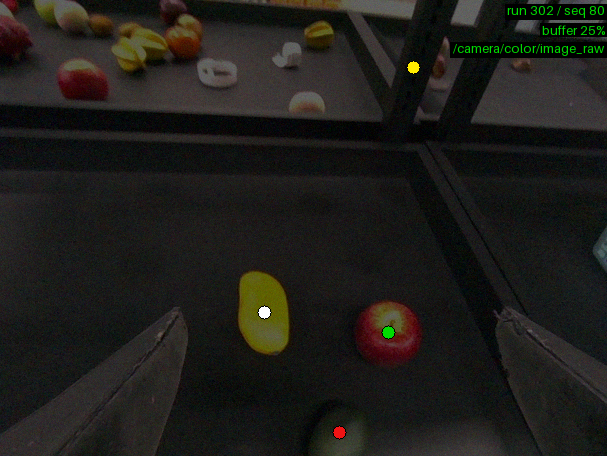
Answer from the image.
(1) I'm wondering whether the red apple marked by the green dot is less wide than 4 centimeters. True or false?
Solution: false
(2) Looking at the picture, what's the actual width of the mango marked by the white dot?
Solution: 6.4 centimeters
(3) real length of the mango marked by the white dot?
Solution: 10.8 centimeters
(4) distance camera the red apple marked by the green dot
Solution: 44.5 centimeters
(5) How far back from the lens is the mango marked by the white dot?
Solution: 45.7 centimeters
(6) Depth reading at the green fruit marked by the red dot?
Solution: 37.9 centimeters
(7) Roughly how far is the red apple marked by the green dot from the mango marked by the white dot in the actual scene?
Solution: 15.0 centimeters
